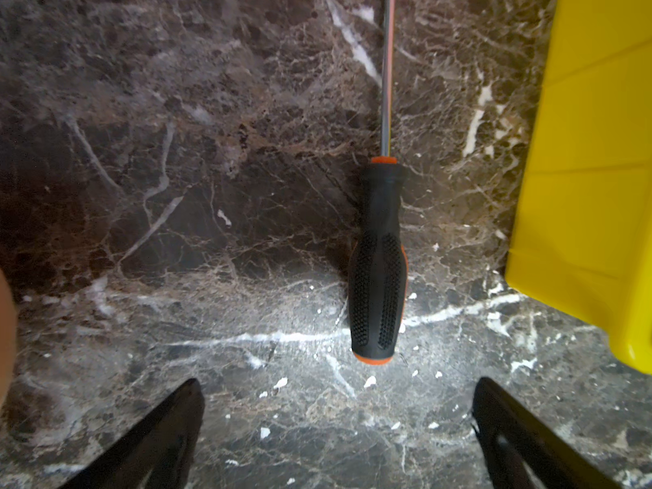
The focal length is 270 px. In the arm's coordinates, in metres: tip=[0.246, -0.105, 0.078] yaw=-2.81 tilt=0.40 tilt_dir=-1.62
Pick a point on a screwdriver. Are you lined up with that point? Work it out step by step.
Screwdriver: pixel (376, 271)
Spot straight below the gripper: (316, 318)
Offset right in the image ≈ 0.026 m
Offset up in the image ≈ 0.032 m
Image right, in the arm's axes = (cos(yaw), sin(yaw)) = (cos(-2.81), sin(-2.81)) = (-0.946, -0.326)
Image up, in the arm's axes = (-sin(yaw), cos(yaw)) = (0.326, -0.946)
Move = offset right × image right + offset up × image up = 0.026 × (-0.946, -0.326) + 0.032 × (0.326, -0.946) = (-0.014, -0.039) m
Goal = tip + move = (0.246, -0.105) + (-0.014, -0.039) = (0.232, -0.144) m
Distance to move = √((-0.014)² + (-0.039)²) = 0.041 m
Lined up (within 0.02 m)? 0.041 ≥ 0.02, so no
